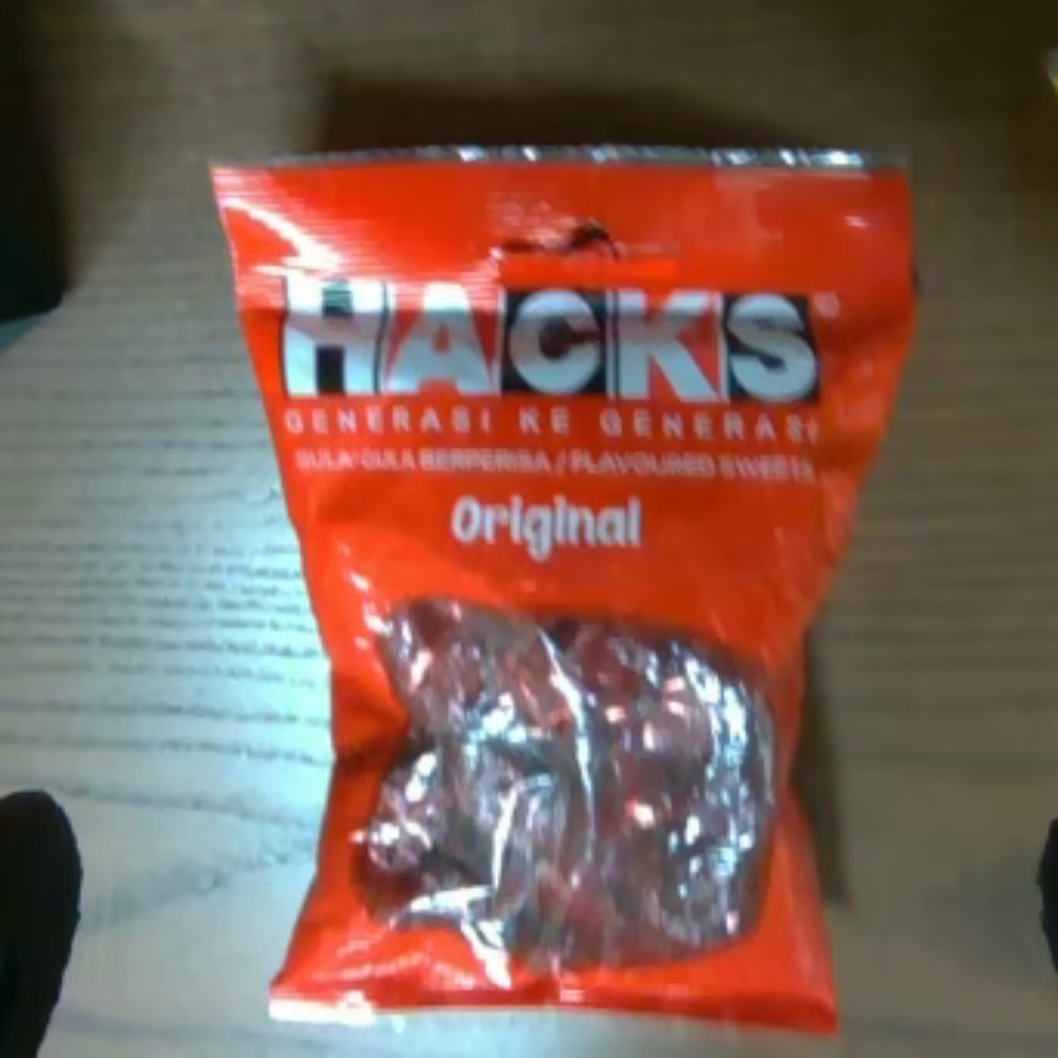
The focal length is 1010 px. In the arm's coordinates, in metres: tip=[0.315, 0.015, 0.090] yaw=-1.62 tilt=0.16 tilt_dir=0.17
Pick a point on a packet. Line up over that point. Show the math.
Packet: pixel (576, 332)
Going straight down, the gripper lands at: (568, 598)
Offset right in the picture ≈ 0.001 m
Offset up in the picture ≈ 0.041 m
Picture right, in the arm's axes = (cos(yaw), sin(yaw)) = (cos(-1.62), sin(-1.62)) = (-0.049, -0.999)
Picture up, in the arm's axes = (-sin(yaw), cos(yaw)) = (0.999, -0.049)
Move = offset right · picture right + offset up · picture up = 0.001 · (-0.049, -0.999) + 0.041 · (0.999, -0.049) = (0.041, -0.003) m
New position = tip + move = (0.315, 0.015) + (0.041, -0.003) = (0.356, 0.012) m
Distance to move = √(0.041² + (-0.003)²) = 0.041 m
Lined up to begin with (within 0.02 m)? 0.041 ≥ 0.02, so no
